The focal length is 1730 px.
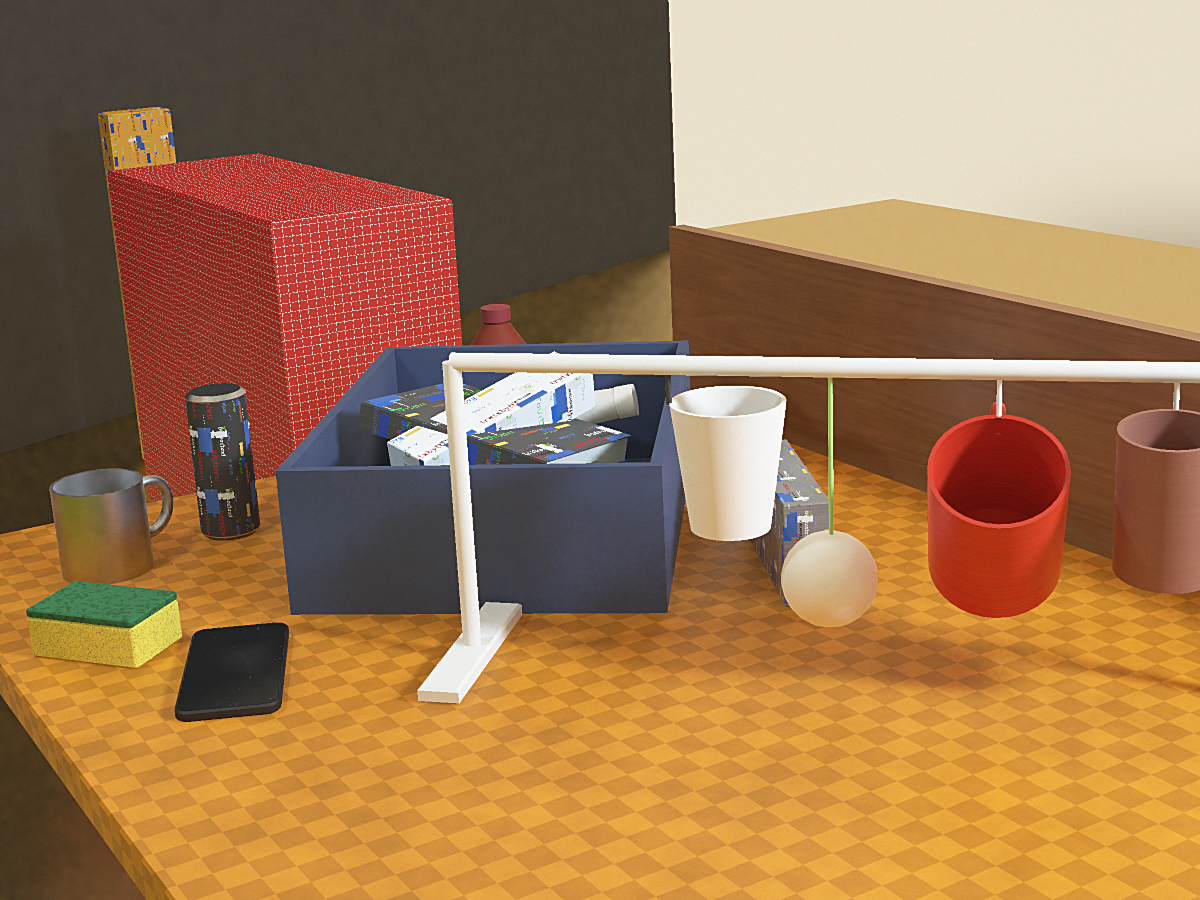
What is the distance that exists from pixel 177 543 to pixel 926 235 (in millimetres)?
5507

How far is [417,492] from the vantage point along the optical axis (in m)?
1.333

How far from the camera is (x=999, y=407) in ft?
3.704

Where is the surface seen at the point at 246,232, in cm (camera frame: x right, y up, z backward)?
(-52.8, 32.5, -258.4)

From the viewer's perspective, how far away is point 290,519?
4.430 feet

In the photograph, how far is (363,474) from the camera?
1333 millimetres

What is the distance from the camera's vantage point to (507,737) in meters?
1.150

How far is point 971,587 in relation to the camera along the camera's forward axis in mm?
1145

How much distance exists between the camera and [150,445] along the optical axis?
3254 mm

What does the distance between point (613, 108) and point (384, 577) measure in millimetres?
5111

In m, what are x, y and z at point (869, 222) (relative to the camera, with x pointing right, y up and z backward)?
(1.100, 0.928, -7.056)

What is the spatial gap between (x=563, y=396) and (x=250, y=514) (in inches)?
12.16

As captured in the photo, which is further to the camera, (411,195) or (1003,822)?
(411,195)

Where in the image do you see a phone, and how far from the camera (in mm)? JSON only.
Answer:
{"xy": [233, 672], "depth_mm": 1252}

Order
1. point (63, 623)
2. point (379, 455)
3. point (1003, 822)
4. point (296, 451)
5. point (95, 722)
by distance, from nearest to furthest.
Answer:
point (1003, 822) → point (95, 722) → point (63, 623) → point (296, 451) → point (379, 455)

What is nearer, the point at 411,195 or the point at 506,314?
the point at 506,314

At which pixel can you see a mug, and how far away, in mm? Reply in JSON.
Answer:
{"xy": [1158, 501], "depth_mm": 1064}

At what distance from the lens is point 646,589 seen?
4.390 feet

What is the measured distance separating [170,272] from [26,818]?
93.5 cm
